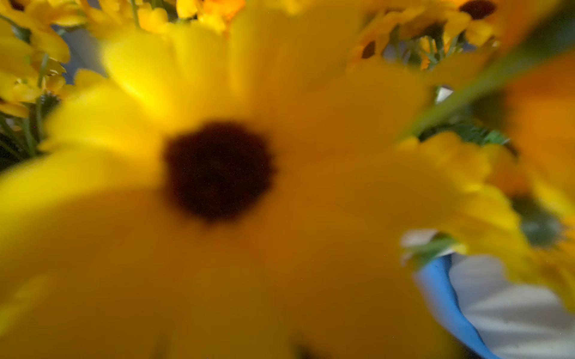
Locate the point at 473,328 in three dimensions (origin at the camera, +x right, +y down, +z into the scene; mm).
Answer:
(124, 91, 128)

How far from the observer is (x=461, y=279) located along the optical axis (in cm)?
13.2

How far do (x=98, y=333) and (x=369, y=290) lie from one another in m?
0.069

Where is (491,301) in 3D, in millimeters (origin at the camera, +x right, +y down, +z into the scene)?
(122, 67, 116)

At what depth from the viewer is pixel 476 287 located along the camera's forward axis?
0.122 meters

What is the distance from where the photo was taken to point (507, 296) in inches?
4.22

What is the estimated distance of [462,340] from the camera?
12.6cm

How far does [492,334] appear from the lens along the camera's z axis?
0.121 m

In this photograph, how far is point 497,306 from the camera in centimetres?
11.3

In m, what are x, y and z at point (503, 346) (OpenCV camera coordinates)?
(0.130, 0.092, 0.117)

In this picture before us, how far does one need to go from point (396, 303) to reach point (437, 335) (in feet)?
0.074

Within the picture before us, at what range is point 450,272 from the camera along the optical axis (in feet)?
0.467

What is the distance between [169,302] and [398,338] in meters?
0.060

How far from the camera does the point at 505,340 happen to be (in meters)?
0.115

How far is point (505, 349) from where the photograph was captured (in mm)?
116
